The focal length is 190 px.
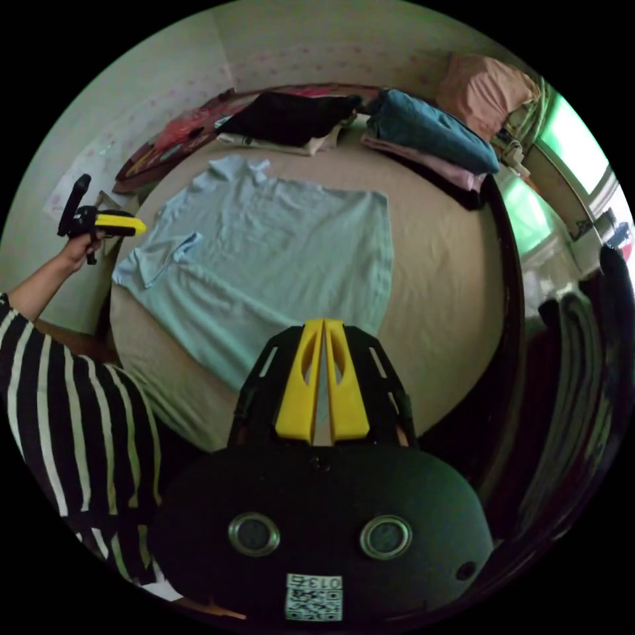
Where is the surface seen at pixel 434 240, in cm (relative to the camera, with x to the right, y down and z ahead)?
(18.2, -13.2, 24.5)

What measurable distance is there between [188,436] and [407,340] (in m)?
0.338

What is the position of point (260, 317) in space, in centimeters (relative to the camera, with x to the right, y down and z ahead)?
(-7.7, -0.9, 23.3)

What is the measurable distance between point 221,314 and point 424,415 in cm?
30.0

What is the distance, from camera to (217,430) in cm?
20.7

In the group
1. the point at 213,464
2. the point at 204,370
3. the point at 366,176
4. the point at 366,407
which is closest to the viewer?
the point at 213,464

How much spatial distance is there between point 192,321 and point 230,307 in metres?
0.070

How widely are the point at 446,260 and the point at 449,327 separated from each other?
4.08 inches

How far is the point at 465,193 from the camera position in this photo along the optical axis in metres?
0.245

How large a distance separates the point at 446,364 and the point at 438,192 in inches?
13.02

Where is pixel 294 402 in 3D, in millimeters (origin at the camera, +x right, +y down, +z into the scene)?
(-10, 30, 68)

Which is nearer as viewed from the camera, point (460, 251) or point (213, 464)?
point (213, 464)

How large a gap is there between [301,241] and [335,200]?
0.105 meters

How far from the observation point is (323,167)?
29.9 cm

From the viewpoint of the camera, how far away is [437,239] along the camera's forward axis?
0.245 m

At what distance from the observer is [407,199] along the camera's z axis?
0.267 meters

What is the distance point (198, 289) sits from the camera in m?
0.251

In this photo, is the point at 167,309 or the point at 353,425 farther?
the point at 167,309

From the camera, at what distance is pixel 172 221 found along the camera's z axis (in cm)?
30.1

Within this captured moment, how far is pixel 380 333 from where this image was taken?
8.62 inches

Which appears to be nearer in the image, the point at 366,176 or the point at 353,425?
the point at 353,425

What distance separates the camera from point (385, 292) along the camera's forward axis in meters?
0.229

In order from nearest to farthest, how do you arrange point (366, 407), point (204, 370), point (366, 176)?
point (366, 407), point (204, 370), point (366, 176)
